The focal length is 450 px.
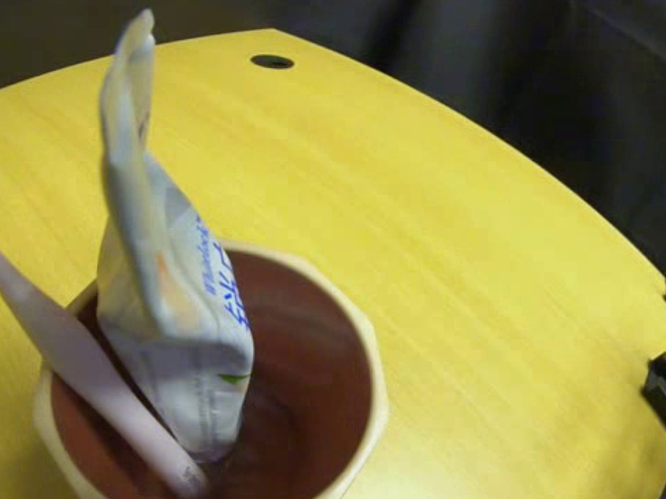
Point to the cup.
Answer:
(307,399)

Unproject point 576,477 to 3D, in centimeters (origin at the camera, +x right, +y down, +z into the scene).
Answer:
(17.3, 15.0, 22.6)

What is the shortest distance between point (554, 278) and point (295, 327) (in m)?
0.307

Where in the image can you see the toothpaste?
[166,287]

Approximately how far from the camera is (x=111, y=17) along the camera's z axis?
0.398 meters

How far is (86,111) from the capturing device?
1.172 feet

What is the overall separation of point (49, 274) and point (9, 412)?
0.099m

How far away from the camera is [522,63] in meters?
0.776

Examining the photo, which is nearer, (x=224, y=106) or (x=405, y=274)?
(x=405, y=274)

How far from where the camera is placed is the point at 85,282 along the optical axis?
0.747 ft

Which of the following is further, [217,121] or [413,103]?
[413,103]

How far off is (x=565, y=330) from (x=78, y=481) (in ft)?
1.110

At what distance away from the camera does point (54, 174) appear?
0.939 ft

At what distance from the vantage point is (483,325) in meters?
0.288

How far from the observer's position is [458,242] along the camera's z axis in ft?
1.119

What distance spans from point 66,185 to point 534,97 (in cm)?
86.2

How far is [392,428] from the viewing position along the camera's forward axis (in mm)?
218

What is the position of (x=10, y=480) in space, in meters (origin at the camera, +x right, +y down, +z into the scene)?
(-0.145, 0.117, 0.137)

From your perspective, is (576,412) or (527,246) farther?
(527,246)
